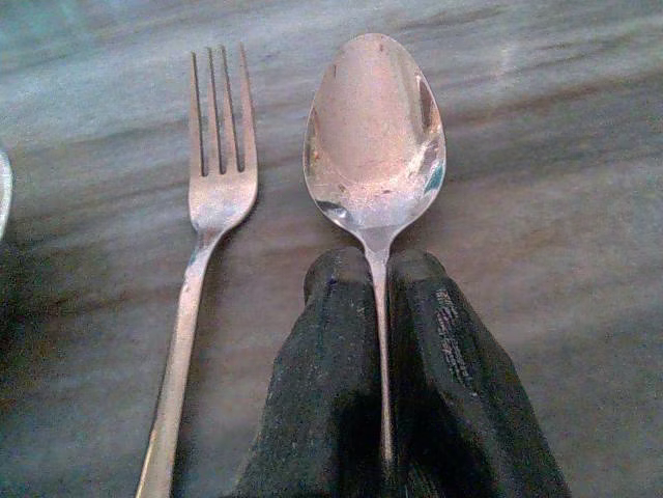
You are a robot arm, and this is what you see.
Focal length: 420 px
Tell me the distance between the camera and the spoon at pixel (375,135).
Somewhere near 4.9 in.
i need the depth for pixel (634,291)
Depth: 3.4 in.
I want to know how far pixel (494,354) is from the camera.
Somewhere near 2.6 in.
Need depth of pixel (323,91) from the camera.
Estimated at 5.2 in.
Please tell me the depth of pixel (375,199) as seen from the camera.
The camera is 4.6 in from pixel (375,199).
Find the distance between pixel (182,109) and the camera.
That's 5.8 in.
Camera-wise, pixel (437,343) or pixel (335,194), which is closer?
Pixel (437,343) is nearer.
